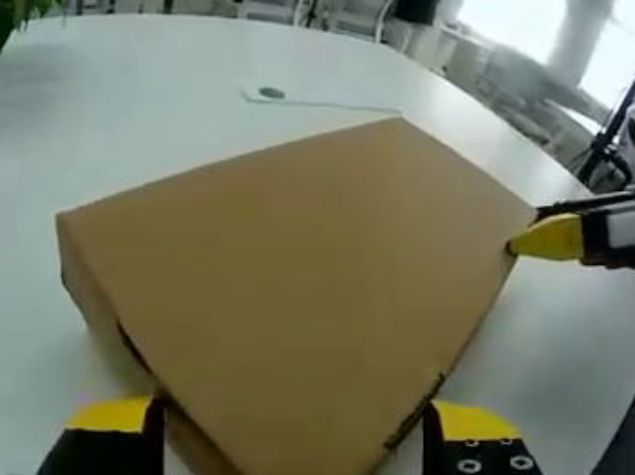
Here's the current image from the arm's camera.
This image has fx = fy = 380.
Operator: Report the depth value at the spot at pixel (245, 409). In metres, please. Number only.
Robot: 0.099
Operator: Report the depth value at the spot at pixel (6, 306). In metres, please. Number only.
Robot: 0.180
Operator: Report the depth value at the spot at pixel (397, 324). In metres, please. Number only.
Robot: 0.142
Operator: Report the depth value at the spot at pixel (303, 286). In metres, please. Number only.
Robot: 0.140
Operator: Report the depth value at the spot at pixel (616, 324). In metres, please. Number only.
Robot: 0.357
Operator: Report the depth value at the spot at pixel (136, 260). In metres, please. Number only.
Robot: 0.124
